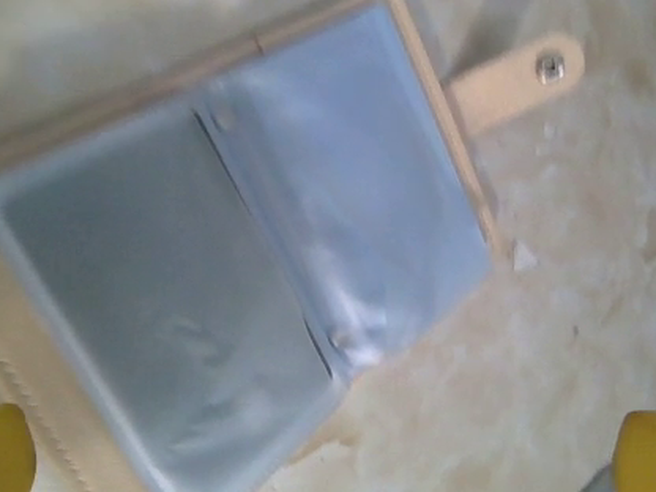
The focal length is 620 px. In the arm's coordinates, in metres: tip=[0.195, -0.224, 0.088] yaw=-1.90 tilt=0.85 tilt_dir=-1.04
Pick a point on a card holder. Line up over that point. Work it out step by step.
Card holder: at (219, 287)
Spot straight below the gripper: (158, 390)
Error right in the picture ≈ 0.015 m
Error up in the picture ≈ 0.025 m
Picture right, in the arm's axes = (cos(yaw), sin(yaw)) = (cos(-1.90), sin(-1.90)) = (-0.323, -0.946)
Picture up, in the arm's axes = (-sin(yaw), cos(yaw)) = (0.946, -0.323)
Move = error right × picture right + error up × picture up = 0.015 × (-0.323, -0.946) + 0.025 × (0.946, -0.323) = (0.019, -0.022) m
Target = tip + move = (0.195, -0.224) + (0.019, -0.022) = (0.214, -0.246) m
Distance to move = √(0.019² + (-0.022)²) = 0.029 m
Already lined up (within 0.02 m)? 0.029 ≥ 0.02, so no
